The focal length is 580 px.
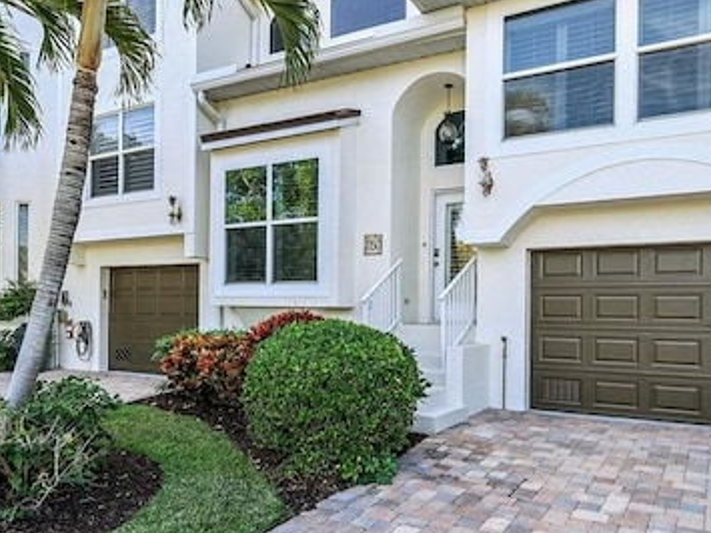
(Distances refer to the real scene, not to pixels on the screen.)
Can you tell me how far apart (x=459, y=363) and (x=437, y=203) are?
3267mm

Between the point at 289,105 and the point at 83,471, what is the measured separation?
7.59 meters

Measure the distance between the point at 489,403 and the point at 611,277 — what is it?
7.77ft

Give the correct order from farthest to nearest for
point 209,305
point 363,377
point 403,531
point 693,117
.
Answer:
point 209,305
point 693,117
point 363,377
point 403,531

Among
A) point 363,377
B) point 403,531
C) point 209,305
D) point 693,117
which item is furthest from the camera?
point 209,305

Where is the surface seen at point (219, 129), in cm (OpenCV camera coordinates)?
(-249, -249, 1127)

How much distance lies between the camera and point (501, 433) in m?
6.56

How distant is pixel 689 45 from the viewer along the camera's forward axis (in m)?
6.85

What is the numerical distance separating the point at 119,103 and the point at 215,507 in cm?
975

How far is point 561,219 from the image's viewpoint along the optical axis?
307 inches

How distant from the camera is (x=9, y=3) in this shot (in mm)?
5823

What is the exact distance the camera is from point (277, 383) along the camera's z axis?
5156mm

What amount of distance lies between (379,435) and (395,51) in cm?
629

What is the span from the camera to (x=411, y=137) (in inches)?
386

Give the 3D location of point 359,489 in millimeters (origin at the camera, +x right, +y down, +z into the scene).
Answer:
(41, 1911, 4790)

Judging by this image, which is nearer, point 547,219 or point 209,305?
point 547,219

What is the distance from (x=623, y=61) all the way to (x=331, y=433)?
5.72 metres

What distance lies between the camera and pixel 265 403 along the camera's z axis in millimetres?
5214

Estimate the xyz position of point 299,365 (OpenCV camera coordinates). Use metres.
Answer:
(-0.49, 0.89, 5.13)

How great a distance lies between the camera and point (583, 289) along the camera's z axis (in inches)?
301

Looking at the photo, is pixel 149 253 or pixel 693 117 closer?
pixel 693 117

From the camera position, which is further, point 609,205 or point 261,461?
point 609,205

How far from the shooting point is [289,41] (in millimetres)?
6232
